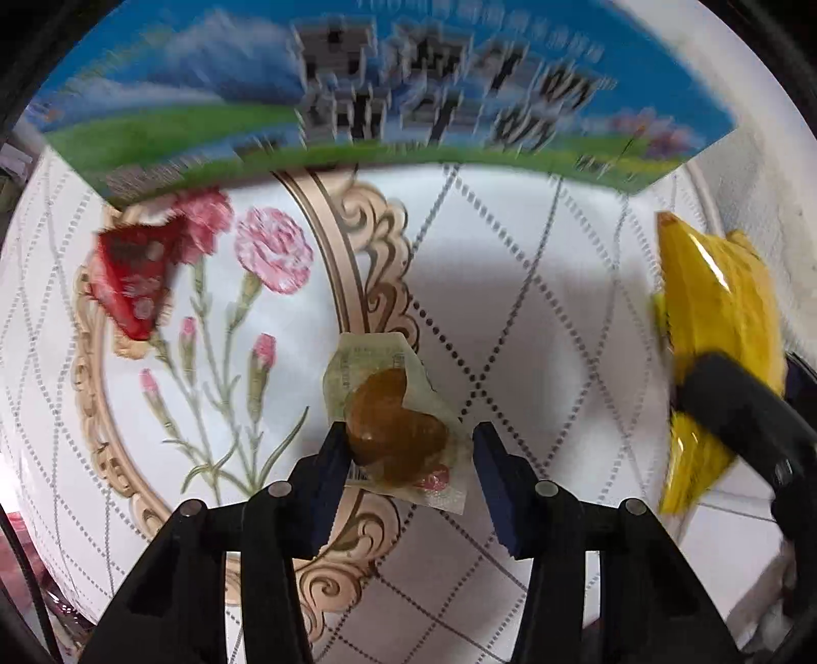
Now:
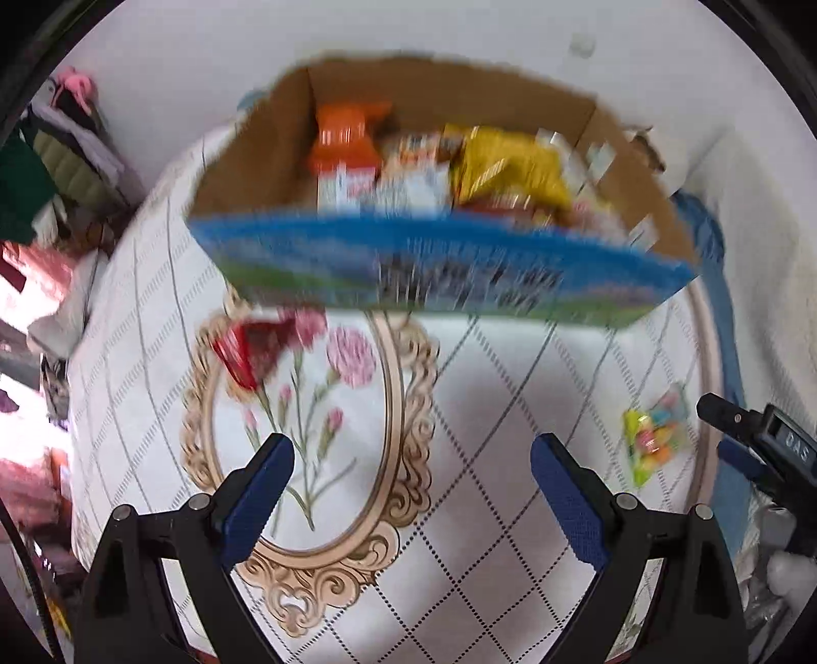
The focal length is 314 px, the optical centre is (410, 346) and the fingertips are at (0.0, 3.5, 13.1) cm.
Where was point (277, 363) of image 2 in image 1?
[171, 288]
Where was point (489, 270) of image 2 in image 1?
[491, 63]
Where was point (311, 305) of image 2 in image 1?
[207, 192]
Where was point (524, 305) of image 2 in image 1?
[529, 141]
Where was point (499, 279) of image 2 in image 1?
[503, 83]
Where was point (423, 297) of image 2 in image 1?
[377, 122]
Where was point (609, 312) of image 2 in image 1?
[630, 165]
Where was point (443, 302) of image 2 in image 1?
[410, 135]
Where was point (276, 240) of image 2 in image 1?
[128, 55]
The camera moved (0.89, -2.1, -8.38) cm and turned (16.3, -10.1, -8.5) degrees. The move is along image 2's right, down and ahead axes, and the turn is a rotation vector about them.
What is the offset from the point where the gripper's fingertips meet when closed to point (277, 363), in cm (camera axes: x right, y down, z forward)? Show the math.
Match in image 1: (171, 288)
Lens distortion: too large to triangulate
Depth: about 22.5 cm
Right of the camera: about -10.2 cm
Down from the camera: about 1.3 cm
From the fingertips = (right, down, depth) - fingertips = (-10.2, 1.3, 22.5) - (0.0, 3.5, 13.1) = (-10.2, -2.2, 9.4) cm
Is that point where the fingertips would close? no
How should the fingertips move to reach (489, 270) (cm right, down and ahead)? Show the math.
Match in image 1: (491, 63)
Lens distortion: too large to triangulate
Depth: about 16.6 cm
Right of the camera: about 4.4 cm
Down from the camera: about -4.2 cm
From the fingertips = (right, down, depth) - fingertips = (4.4, -4.2, 16.6) - (0.0, 3.5, 13.1) = (4.4, -7.7, 3.5) cm
Is that point where the fingertips would close? no
